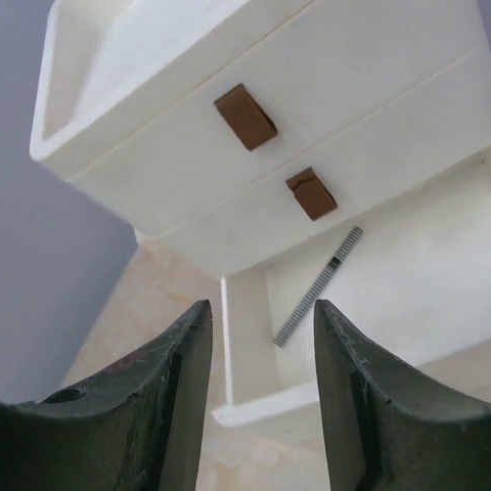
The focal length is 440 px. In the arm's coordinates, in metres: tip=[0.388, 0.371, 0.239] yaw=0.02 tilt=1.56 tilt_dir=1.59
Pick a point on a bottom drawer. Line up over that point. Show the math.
Bottom drawer: at (465, 285)
Going straight down, the gripper lands at: (442, 453)
Error right in the image ≈ 0.046 m
Error up in the image ≈ 0.110 m
Image right, in the arm's axes = (cos(yaw), sin(yaw)) = (cos(0.02), sin(0.02)) = (1.000, 0.020)
Image up, in the arm's axes = (-sin(yaw), cos(yaw)) = (-0.020, 1.000)
Move = error right × image right + error up × image up = 0.046 × (1.000, 0.020) + 0.110 × (-0.020, 1.000) = (0.044, 0.111) m
Target = tip + move = (0.388, 0.371) + (0.044, 0.111) = (0.432, 0.482) m
Length of the move = √(0.044² + 0.111²) = 0.119 m
Lined up before the move (within 0.02 m)? 0.119 ≥ 0.02, so no
